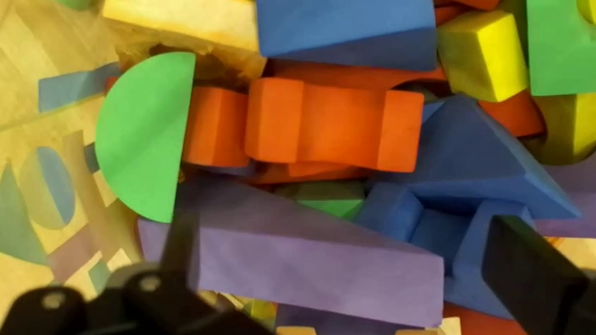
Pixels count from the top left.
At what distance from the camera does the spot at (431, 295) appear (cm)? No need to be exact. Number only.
23
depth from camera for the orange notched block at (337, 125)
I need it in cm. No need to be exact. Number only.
25
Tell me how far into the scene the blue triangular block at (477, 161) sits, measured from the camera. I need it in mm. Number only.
244
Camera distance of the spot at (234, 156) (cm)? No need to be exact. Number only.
26
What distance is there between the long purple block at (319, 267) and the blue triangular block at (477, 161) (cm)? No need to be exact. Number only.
9
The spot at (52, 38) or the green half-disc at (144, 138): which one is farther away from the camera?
spot at (52, 38)
